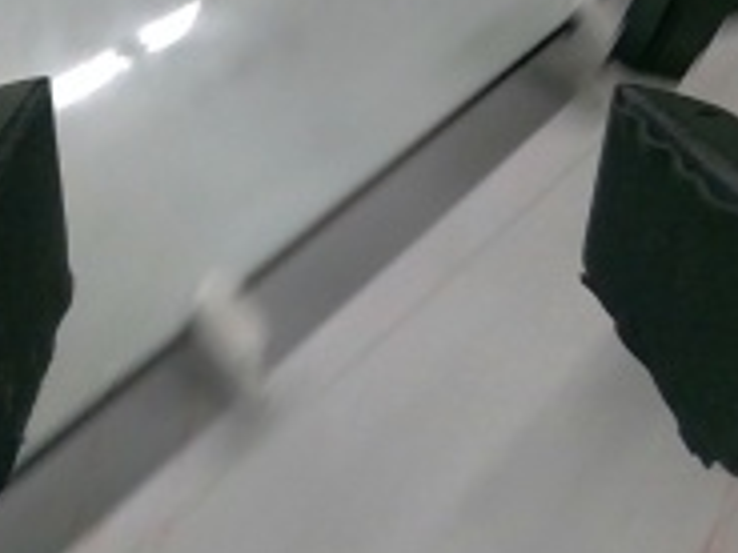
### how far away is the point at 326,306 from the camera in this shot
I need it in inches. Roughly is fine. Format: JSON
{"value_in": 10}

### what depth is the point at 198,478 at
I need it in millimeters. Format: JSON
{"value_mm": 215}

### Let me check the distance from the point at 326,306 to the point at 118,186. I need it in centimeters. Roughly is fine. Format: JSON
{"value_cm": 8}

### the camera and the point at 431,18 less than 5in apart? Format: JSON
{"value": false}

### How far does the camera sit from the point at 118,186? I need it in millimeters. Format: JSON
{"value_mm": 201}

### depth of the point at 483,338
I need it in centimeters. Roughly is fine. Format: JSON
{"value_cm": 25}

